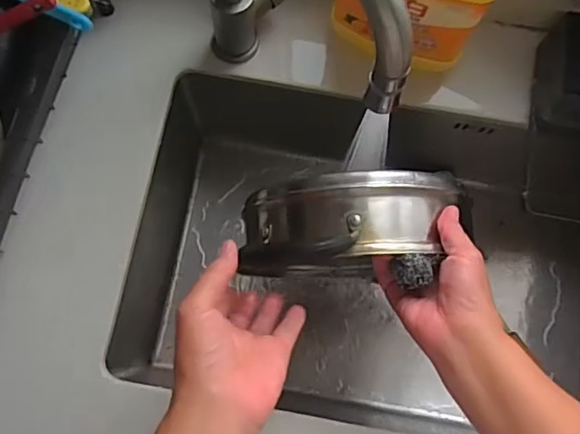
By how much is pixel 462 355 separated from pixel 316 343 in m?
0.376

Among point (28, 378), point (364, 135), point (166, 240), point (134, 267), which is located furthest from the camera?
point (166, 240)

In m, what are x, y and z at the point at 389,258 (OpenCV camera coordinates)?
(0.083, 0.034, 0.460)

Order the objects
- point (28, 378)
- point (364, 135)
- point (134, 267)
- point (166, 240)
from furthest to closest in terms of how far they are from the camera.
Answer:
point (166, 240), point (134, 267), point (28, 378), point (364, 135)

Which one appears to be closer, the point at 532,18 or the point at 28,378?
the point at 28,378

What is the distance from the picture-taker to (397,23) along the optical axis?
0.998 ft

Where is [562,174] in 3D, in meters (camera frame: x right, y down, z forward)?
(0.410, -0.066, 0.823)

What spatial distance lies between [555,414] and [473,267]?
0.114 m

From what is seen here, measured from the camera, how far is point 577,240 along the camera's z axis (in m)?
0.795

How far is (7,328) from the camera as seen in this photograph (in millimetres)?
542

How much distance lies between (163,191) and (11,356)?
9.55 inches

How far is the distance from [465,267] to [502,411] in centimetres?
10.6

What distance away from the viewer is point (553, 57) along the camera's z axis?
0.600 meters

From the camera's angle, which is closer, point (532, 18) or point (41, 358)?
point (41, 358)

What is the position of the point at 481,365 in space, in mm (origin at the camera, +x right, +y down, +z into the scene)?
(135, 104, 394)

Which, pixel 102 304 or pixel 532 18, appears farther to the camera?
pixel 532 18

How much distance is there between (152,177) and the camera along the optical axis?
0.601 metres

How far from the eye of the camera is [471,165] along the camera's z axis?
0.810 meters

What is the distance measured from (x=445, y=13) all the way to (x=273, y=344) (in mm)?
333

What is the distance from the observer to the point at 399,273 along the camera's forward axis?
448 millimetres

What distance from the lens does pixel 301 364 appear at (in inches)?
29.72

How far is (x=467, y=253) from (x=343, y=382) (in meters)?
0.374

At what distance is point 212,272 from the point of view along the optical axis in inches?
15.10
